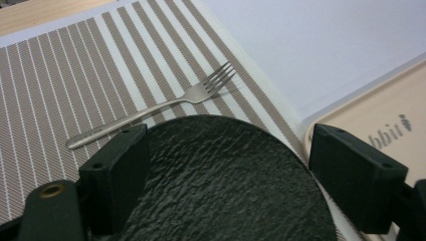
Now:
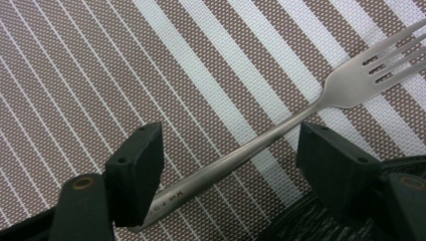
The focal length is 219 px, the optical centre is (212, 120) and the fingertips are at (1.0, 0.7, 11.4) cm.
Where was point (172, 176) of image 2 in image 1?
[99, 121]
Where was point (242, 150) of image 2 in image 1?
[139, 114]
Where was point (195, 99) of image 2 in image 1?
[121, 86]
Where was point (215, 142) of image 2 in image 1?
[126, 108]
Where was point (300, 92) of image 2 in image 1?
[173, 93]
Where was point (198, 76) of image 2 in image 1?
[125, 77]
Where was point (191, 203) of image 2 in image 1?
[105, 138]
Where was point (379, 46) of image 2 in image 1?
[210, 75]
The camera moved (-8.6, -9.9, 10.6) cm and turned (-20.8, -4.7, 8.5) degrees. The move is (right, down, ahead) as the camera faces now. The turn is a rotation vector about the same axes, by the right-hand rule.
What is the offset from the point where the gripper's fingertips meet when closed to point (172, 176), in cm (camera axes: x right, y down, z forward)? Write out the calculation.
Match in image 1: (99, 121)
Lens distortion: small
Corrected for the turn = (99, 121) rotated by (20.8, 4.7, -8.5) degrees = (111, 56)
Parallax in y = 56 - 176 = -120 px
Pixels from centre = 56 - 120 = -64 px
Depth = (focal length * move down - pixels from centre * move ahead) / parallax = (219 * (-9.9) - (-64) * 10.6) / (-120) = (-2168.1 - (-678.4)) / (-120) = -1489.7 / (-120) = 12.4 cm
Right of the camera = (x - centre x) * depth / focal length = (172 - 212) * 12.4 / 219 = -2.3 cm
Down from the camera = (y - centre y) * depth / focal length = (176 - 120) * 12.4 / 219 = 3.2 cm
Offset = (right, down, depth) - fingertips = (-2.3, 3.2, 12.4) - (1.0, 0.7, 11.4) = (-3.3, 2.5, 1.0) cm
If I closed now, would that point be between the fingertips? no
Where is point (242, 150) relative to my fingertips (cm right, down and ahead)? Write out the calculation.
Match in image 1: (139, 114)
Lens distortion: small
Corrected for the turn = (139, 114) rotated by (20.8, 4.7, -8.5) degrees = (148, 42)
Parallax in y = 42 - 150 = -108 px
Pixels from centre = 42 - 120 = -78 px
Depth = (focal length * move down - pixels from centre * move ahead) / parallax = (219 * (-9.9) - (-78) * 10.6) / (-108) = (-2168.1 - (-826.8)) / (-108) = -1341.3 / (-108) = 12.4 cm
Right of the camera = (x - centre x) * depth / focal length = (242 - 212) * 12.4 / 219 = 1.7 cm
Down from the camera = (y - centre y) * depth / focal length = (150 - 120) * 12.4 / 219 = 1.7 cm
Offset = (right, down, depth) - fingertips = (1.7, 1.7, 12.4) - (1.0, 0.7, 11.4) = (0.7, 1.0, 1.0) cm
If I closed now, would that point be between the fingertips? maybe
